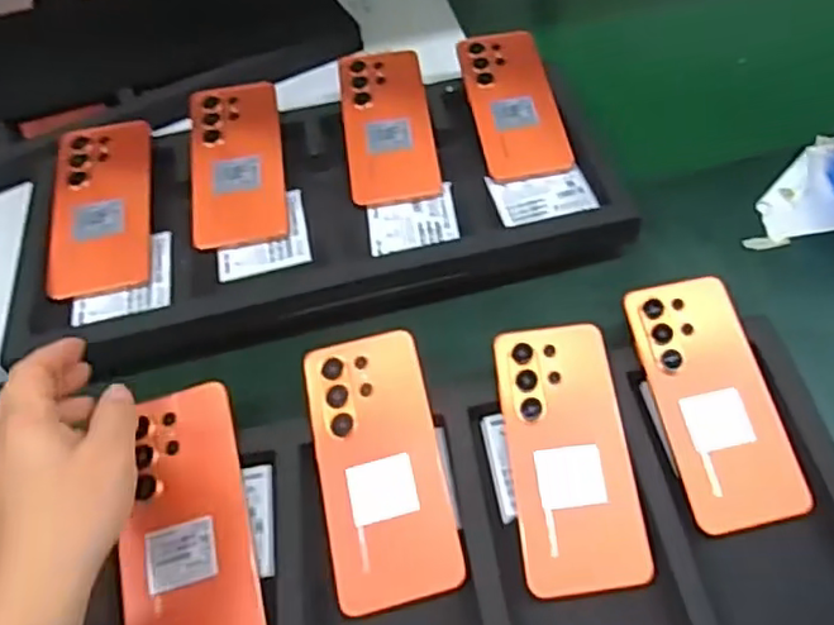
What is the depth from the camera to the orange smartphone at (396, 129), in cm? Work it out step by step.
Edge pixels: (379, 52), (398, 204)
Physical size parallel to the image plane ≈ 14.1 cm
Size in pixels = sqrt((398 - 379)^2 + (204 - 52)^2) = 153 px
Focal length ≈ 730 px
Distance = focal length * physical size / size in pixels = 730 * 14.1 / 153 = 67.3 cm
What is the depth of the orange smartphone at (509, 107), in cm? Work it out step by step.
Edge pixels: (494, 34), (535, 179)
Physical size parallel to the image plane ≈ 14.3 cm
Size in pixels = sqrt((535 - 494)^2 + (179 - 34)^2) = 151 px
Distance = focal length * physical size / size in pixels = 730 * 14.3 / 151 = 69.1 cm
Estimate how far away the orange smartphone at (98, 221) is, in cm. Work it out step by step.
Edge pixels: (98, 126), (98, 295)
Physical size parallel to the image plane ≈ 14.5 cm
Size in pixels = 295 - 126 = 169 px
Distance = focal length * physical size / size in pixels = 730 * 14.5 / 169 = 62.6 cm
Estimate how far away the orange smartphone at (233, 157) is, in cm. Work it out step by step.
Edge pixels: (227, 87), (241, 246)
Physical size parallel to the image plane ≈ 14.2 cm
Size in pixels = sqrt((241 - 227)^2 + (246 - 87)^2) = 160 px
Distance = focal length * physical size / size in pixels = 730 * 14.2 / 160 = 64.8 cm
